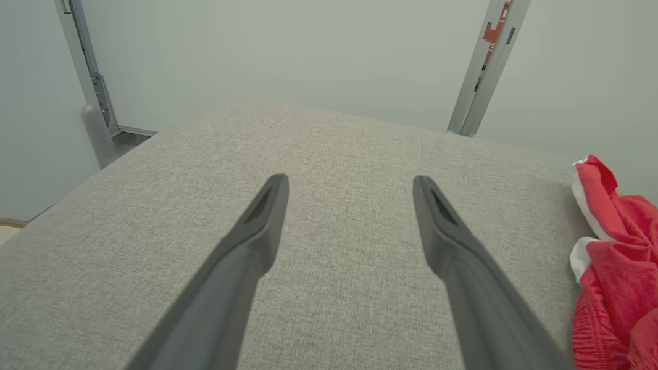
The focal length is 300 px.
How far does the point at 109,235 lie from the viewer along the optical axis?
0.24 metres

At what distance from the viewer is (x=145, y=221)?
256 millimetres

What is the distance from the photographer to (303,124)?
1.377 ft

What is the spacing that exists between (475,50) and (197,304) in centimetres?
74.8

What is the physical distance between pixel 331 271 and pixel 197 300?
167 millimetres

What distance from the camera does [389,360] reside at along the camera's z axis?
0.600ft

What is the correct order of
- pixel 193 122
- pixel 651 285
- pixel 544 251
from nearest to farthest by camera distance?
pixel 651 285
pixel 544 251
pixel 193 122

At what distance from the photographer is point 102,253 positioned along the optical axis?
22.9cm

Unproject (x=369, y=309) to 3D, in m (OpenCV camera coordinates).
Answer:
(0.028, 0.083, 0.205)

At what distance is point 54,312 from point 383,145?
0.33 metres

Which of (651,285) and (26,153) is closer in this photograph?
(651,285)

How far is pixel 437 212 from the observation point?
0.287 feet

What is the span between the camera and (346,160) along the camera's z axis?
342mm

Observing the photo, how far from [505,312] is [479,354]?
0.01 metres

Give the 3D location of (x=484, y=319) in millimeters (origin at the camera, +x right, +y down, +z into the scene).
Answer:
(32, 28, 62)

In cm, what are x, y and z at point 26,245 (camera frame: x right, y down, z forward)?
(-24.1, 4.8, 24.0)

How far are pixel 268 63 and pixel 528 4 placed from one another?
0.59 meters

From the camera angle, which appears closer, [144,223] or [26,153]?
[144,223]

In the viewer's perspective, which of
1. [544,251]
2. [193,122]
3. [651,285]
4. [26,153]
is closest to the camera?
[651,285]

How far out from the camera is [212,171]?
1.035 feet

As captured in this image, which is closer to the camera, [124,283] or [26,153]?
[124,283]

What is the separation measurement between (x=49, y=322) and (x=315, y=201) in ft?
0.66

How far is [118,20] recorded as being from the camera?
29.60 inches
